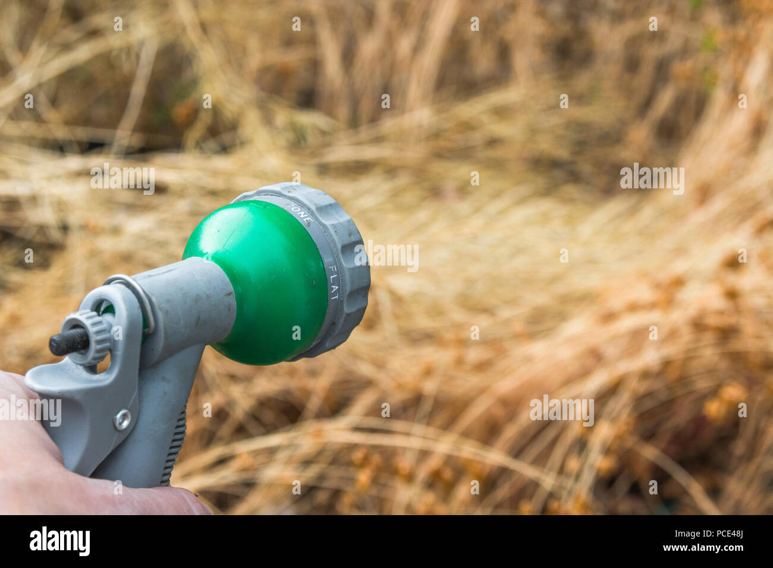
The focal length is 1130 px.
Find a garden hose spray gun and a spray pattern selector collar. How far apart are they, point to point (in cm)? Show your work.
Garden hose spray gun: at (192, 306), depth: about 40.1 cm
Spray pattern selector collar: at (332, 253), depth: about 43.6 cm
Difference in the image plane: about 5.2 cm
Depth difference = 43.6 - 40.1 = 3.5 cm
Distance = sqrt(difference in the image plane^2 + depth difference^2) = sqrt(5.2^2 + 3.5^2) = 6.3 cm
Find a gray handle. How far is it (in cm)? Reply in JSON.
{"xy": [154, 423], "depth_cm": 41.2}
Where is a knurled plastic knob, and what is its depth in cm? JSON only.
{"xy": [94, 336], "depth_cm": 38.0}
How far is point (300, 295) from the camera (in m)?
0.42
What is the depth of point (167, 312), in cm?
39.6
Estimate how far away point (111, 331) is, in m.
0.39
